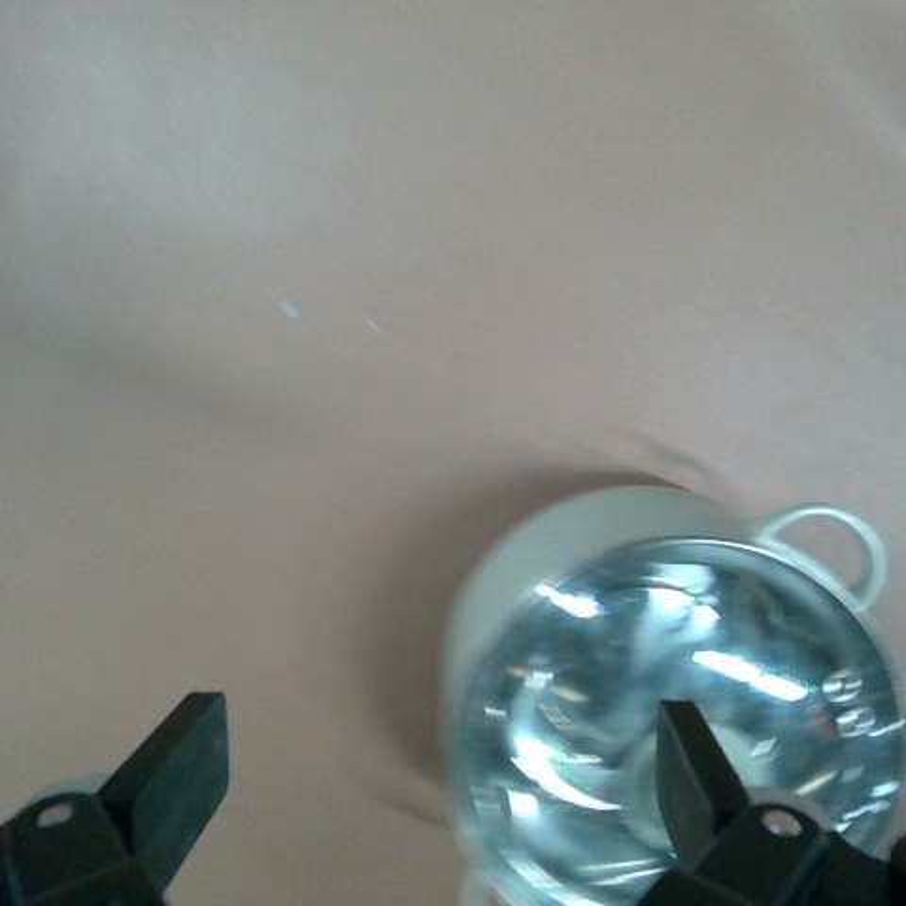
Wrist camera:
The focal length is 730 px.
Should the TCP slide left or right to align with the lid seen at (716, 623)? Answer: right
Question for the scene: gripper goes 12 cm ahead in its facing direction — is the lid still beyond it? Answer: yes
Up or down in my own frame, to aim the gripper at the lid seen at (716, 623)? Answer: down
